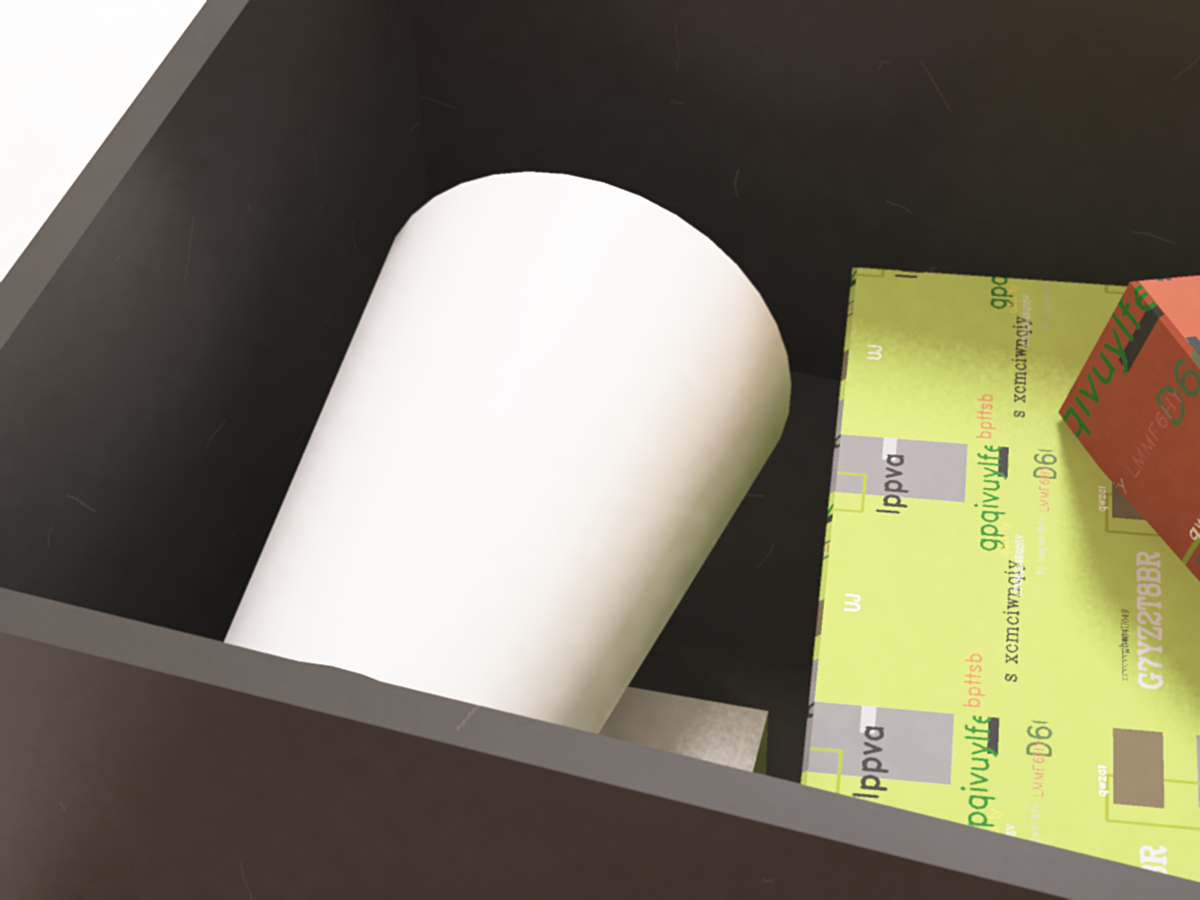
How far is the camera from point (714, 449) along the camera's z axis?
0.415 meters

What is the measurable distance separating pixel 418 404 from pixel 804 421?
0.453 feet

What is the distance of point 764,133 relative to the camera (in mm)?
486

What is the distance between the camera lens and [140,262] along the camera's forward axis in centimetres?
40.1

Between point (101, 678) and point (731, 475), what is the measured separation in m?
0.129

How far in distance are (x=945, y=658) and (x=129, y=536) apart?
131 millimetres

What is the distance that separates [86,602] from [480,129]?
14.3 centimetres

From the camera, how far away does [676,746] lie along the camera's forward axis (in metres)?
0.421

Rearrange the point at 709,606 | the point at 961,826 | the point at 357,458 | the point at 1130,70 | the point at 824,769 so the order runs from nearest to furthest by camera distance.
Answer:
the point at 961,826 < the point at 824,769 < the point at 357,458 < the point at 1130,70 < the point at 709,606

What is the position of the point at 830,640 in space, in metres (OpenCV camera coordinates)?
(0.033, 0.028, 0.383)

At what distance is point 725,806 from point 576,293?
12.4cm

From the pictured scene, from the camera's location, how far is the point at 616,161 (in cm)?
50.2

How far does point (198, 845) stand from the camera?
347 millimetres

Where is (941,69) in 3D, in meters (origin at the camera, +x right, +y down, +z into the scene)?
(0.060, -0.067, 0.463)

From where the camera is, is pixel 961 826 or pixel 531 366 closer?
pixel 961 826

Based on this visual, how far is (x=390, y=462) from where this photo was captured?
0.388 m

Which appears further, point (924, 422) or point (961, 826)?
point (924, 422)

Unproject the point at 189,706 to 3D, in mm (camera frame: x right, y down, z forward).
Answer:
(-51, 32, 325)

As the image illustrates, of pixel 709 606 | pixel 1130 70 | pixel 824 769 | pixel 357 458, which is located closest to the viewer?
pixel 824 769

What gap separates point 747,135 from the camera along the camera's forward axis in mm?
487

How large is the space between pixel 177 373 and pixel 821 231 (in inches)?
5.35

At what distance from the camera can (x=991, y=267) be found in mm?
491
